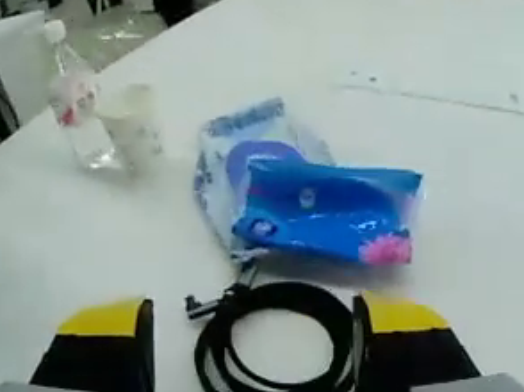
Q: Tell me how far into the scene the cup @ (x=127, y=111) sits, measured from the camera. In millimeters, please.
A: 356mm
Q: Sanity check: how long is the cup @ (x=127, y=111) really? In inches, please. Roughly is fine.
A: 4in
